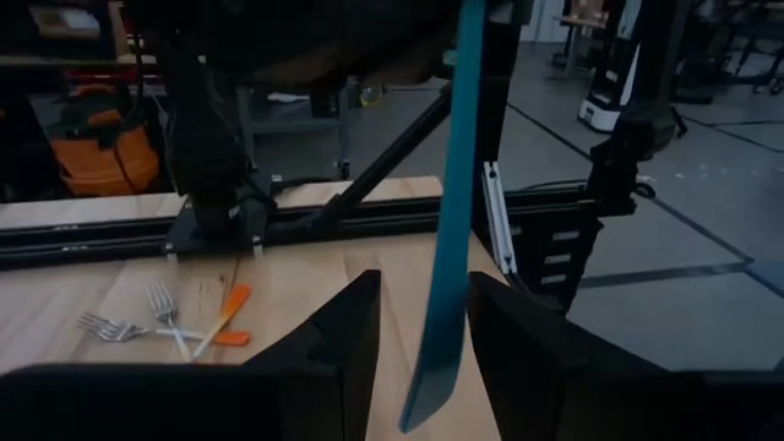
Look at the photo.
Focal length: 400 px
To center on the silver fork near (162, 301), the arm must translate left.
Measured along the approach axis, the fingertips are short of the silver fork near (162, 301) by 292 millimetres.
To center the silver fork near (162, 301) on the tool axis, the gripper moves 275 millimetres left and 180 millimetres down.
